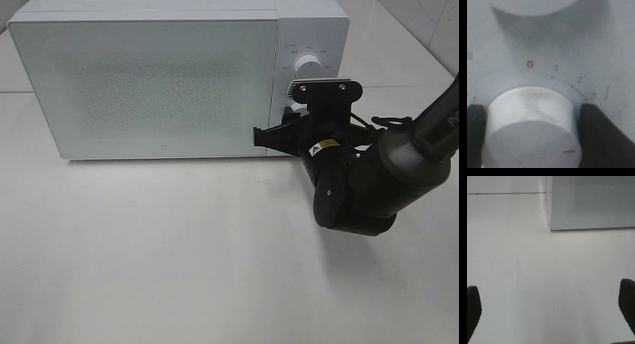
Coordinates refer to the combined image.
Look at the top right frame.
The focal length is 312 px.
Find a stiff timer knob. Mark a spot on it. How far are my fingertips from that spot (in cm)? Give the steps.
Where the fingertips would meet: at (529, 126), depth: about 12.0 cm
Stiff timer knob: at (527, 136), depth: about 10.6 cm
Forward = object depth - fingertip depth = 10.6 - 12.0 = -1.4 cm
Right of the fingertips: about -0.1 cm
Down from the fingertips: about 0.0 cm
Straight-line distance = sqrt(forward^2 + right^2 + down^2) = sqrt((-1.4)^2 + (-0.1)^2 + 0.0^2) = 1.4 cm
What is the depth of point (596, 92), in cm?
11.7
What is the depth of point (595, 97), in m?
0.12
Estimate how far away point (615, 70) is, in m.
0.11
